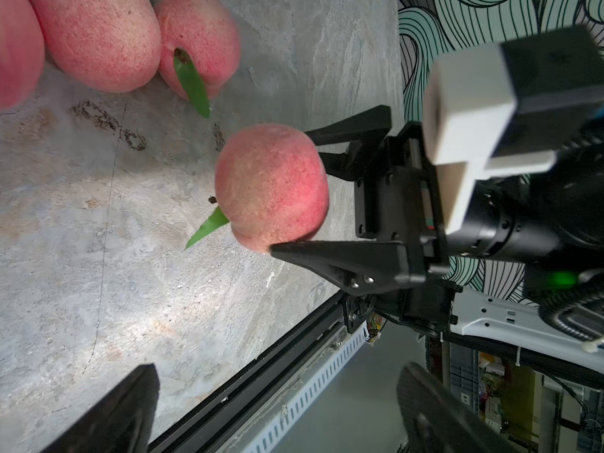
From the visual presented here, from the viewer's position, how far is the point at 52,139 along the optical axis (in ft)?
0.569

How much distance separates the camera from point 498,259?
0.202 meters

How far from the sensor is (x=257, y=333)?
323 mm

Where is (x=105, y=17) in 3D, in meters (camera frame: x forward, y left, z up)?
(0.146, 0.122, 0.121)

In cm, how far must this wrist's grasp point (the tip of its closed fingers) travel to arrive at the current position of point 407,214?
12.0

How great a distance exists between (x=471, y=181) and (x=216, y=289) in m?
0.244

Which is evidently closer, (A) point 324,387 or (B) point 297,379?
(B) point 297,379

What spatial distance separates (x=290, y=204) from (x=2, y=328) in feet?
0.715

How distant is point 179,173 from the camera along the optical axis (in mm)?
242

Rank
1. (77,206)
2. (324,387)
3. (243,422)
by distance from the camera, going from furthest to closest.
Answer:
(324,387) → (243,422) → (77,206)

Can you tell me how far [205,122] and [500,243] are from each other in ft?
0.902

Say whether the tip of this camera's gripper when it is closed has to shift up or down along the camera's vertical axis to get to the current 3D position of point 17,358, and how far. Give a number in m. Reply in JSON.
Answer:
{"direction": "down", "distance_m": 0.038}

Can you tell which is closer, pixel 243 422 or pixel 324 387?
pixel 243 422

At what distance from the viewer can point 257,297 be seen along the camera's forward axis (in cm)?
32.1

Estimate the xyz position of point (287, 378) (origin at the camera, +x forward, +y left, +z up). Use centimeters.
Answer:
(36.4, 2.3, -20.7)

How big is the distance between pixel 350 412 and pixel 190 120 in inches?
21.66

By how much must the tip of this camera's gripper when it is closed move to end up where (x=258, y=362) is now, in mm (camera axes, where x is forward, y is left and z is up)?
(231, 48, -114)

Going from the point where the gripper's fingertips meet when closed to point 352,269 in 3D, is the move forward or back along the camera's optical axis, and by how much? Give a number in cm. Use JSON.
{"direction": "forward", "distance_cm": 6.9}

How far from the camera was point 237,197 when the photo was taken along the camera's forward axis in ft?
0.521

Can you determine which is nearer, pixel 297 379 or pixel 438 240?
pixel 438 240

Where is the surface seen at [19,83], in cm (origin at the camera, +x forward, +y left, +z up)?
(12.8, 16.0, 7.6)

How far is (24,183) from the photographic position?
0.163m

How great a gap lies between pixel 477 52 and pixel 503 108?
0.025 meters

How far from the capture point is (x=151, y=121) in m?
0.223

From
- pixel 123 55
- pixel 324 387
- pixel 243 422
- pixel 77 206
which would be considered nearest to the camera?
pixel 123 55

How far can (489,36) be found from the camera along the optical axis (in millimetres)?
567

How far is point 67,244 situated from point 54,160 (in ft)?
0.200
